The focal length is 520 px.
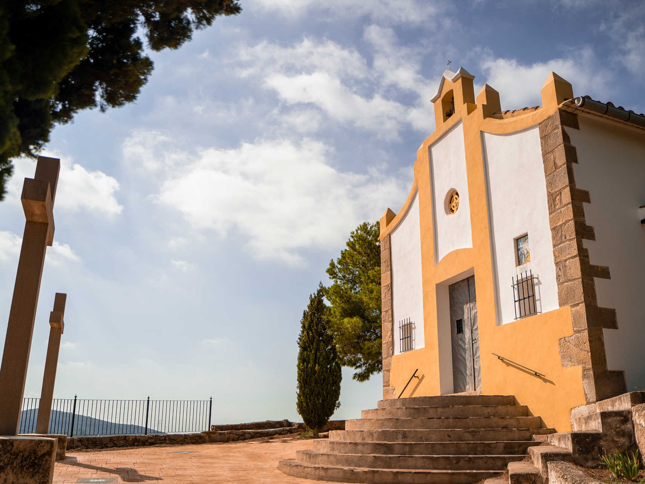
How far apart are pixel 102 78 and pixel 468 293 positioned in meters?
7.75

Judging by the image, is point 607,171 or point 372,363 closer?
point 607,171

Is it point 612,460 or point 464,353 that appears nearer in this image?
point 612,460

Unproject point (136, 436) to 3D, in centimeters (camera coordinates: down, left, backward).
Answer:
(529, 504, -1423)

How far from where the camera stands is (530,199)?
868 centimetres

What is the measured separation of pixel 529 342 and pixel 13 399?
6.99m

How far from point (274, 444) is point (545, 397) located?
336 inches

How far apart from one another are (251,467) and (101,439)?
21.1 ft

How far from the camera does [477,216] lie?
387 inches

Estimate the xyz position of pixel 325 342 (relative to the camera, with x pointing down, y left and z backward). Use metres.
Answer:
(3.16, -0.10, -16.32)

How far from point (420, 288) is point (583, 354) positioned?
4.61 metres

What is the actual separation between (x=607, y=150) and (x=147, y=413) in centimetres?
1356

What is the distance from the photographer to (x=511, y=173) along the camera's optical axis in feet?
30.2

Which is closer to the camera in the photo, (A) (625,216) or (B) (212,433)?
(A) (625,216)

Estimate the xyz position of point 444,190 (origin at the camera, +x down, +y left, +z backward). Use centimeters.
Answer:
(-112, -265, -1113)

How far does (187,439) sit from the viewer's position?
15001 millimetres

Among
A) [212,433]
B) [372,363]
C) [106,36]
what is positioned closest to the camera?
[106,36]

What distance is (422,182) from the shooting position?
38.9 feet

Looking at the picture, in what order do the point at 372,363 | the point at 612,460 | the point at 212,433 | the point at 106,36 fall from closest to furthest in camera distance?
the point at 106,36, the point at 612,460, the point at 212,433, the point at 372,363

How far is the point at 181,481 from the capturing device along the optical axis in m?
7.09

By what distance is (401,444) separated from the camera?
24.3 feet

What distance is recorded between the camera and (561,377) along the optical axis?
7.44 metres

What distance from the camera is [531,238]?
28.0 feet
